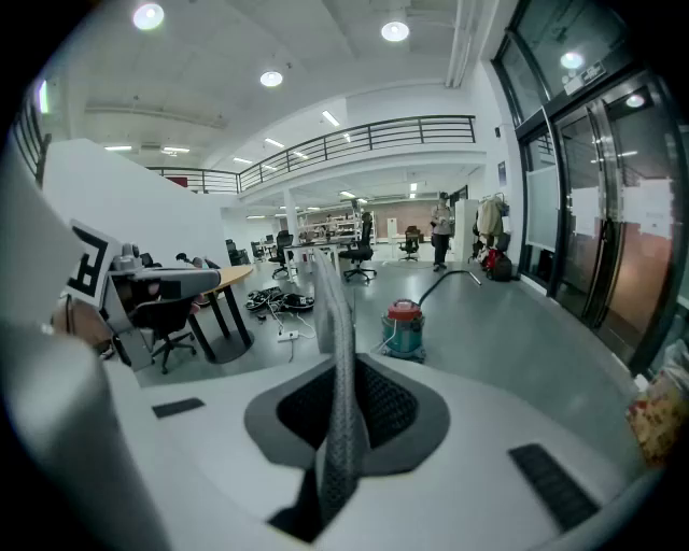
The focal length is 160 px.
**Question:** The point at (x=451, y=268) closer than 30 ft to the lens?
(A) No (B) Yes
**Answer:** B

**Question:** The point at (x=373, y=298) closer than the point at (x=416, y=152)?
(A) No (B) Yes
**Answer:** B

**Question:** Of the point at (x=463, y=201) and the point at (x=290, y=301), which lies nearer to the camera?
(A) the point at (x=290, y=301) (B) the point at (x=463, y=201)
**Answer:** A

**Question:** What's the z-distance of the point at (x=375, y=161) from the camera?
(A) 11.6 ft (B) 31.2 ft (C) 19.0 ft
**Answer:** A

